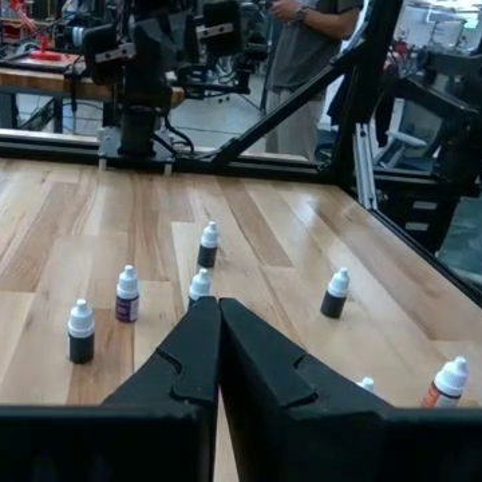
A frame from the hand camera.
the bottles at pixel (125, 293) lateral position vs fingertips ... 5.9 cm left
the bottles at pixel (125, 293) approach depth from the gripper tips ... 22.2 cm
